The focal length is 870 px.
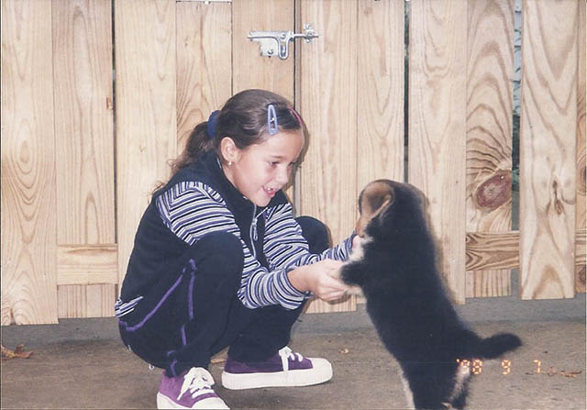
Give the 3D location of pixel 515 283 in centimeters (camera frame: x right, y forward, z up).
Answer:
(128, 499, -45)

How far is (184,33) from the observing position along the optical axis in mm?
3559

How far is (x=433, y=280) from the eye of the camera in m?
2.77

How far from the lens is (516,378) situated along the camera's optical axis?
3164 mm

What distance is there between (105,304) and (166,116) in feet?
2.77

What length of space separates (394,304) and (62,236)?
1.56 meters

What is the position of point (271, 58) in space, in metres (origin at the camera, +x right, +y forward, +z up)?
(-0.09, 3.62, 0.61)

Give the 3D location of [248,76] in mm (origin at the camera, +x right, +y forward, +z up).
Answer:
(-189, 3613, 536)

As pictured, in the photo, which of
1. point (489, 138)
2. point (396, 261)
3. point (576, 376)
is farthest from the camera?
point (489, 138)

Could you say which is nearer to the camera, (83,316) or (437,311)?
(437,311)

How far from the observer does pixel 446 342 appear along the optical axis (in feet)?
8.98

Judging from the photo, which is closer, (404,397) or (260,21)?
(404,397)

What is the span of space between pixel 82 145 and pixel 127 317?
0.90m

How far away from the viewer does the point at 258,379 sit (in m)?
3.15

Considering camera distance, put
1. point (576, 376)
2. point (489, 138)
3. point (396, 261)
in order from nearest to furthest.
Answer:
point (396, 261) → point (576, 376) → point (489, 138)

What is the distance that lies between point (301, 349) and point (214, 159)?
1.00 meters

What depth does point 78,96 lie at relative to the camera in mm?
3545

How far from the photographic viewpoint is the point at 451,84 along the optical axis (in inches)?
147

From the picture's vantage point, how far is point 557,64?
3795 mm

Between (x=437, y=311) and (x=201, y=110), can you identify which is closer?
(x=437, y=311)

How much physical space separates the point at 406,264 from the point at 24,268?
66.8 inches

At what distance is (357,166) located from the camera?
3.71 m

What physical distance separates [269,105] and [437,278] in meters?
0.81
